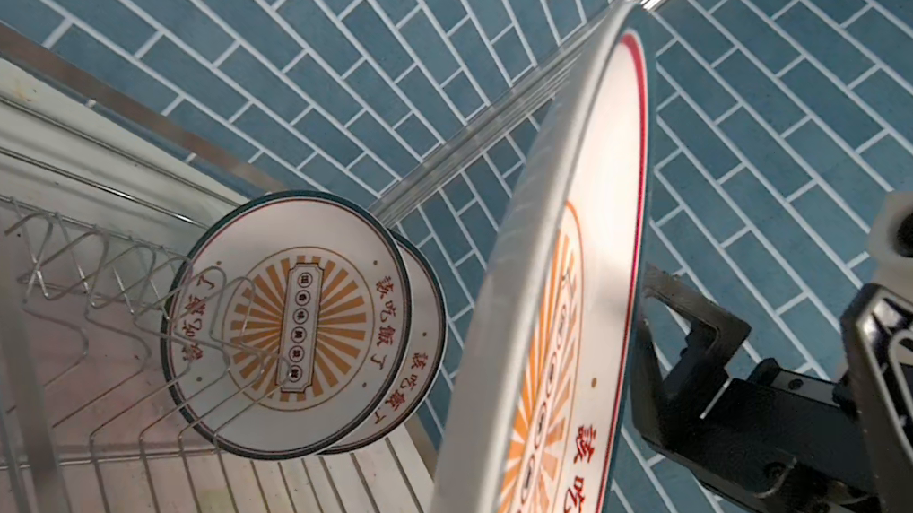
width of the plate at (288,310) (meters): 0.16
